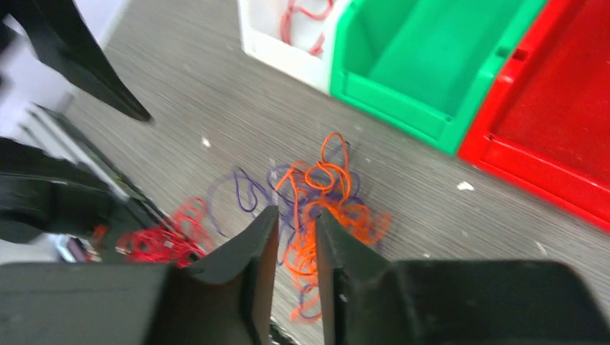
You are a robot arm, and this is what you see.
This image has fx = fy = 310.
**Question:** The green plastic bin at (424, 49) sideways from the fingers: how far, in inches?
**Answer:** It's 4.6in to the right.

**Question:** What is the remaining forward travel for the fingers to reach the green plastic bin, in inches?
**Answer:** 7.5in more.

